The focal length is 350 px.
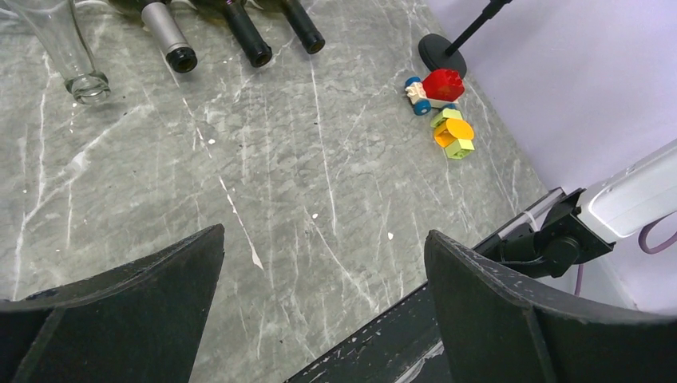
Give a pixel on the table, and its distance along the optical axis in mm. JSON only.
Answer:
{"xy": [335, 175], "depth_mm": 445}

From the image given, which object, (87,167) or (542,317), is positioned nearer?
(542,317)

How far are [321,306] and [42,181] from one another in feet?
0.911

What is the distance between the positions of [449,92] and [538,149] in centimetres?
29.2

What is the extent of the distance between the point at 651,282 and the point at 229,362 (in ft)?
2.485

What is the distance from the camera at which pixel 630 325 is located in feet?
0.154

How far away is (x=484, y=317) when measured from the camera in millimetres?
91

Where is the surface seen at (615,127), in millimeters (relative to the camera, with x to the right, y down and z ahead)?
(496, -119, 608)

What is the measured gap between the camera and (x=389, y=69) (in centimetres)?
59.8

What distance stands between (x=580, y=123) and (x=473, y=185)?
26.9 centimetres

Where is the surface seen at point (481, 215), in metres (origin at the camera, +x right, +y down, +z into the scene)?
(0.230, 0.035, 0.552)

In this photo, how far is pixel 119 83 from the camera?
359mm

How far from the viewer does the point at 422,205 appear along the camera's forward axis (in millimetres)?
499

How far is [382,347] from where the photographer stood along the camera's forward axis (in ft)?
1.235

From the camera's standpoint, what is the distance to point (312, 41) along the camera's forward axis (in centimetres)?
45.7

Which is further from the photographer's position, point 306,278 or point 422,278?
point 422,278

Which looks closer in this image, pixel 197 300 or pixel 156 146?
pixel 197 300

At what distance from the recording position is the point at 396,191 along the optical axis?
19.10 inches
